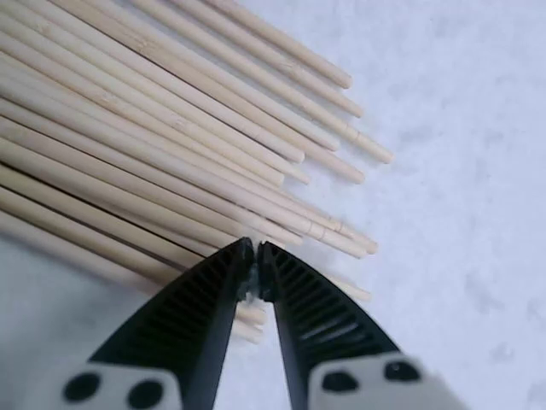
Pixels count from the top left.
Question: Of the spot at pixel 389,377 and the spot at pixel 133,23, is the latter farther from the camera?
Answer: Yes.

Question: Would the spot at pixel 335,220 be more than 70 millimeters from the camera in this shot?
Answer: Yes.

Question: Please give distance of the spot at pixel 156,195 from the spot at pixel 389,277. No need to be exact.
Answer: Roughly 112 millimeters.

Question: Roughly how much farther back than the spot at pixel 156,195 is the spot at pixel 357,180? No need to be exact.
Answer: Roughly 34 millimeters.

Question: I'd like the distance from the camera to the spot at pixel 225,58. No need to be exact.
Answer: Roughly 158 millimeters.

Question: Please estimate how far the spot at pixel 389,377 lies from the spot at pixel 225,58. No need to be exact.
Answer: Roughly 132 millimeters.

